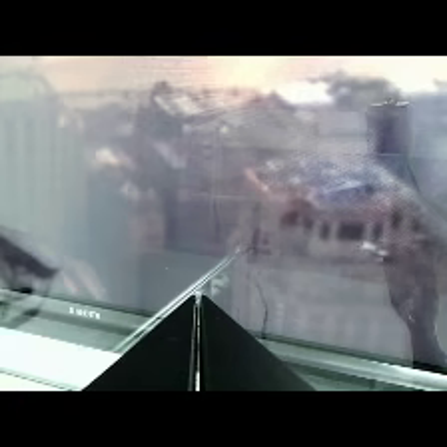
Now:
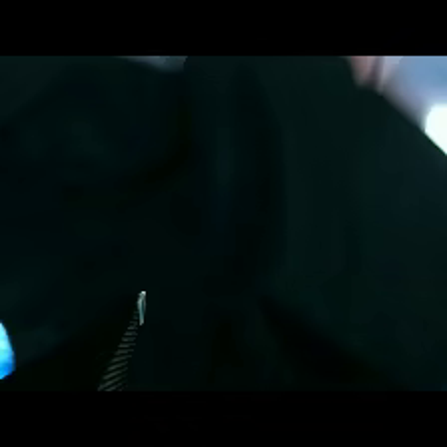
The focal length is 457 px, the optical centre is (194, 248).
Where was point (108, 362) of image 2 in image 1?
on the gripper
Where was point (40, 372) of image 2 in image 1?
on the gripper
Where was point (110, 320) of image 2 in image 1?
on the gripper
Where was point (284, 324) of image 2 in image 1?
on the gripper
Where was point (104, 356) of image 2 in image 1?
on the gripper
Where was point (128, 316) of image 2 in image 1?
on the gripper
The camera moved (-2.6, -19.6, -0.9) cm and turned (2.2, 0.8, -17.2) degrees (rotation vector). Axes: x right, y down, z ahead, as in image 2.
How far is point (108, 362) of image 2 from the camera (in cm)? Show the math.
In image 1: it moves with the camera, so can't triangulate
Estimated depth ≈ 14.8 cm
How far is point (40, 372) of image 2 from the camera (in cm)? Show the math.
In image 1: it moves with the camera, so can't triangulate
Estimated depth ≈ 12.8 cm
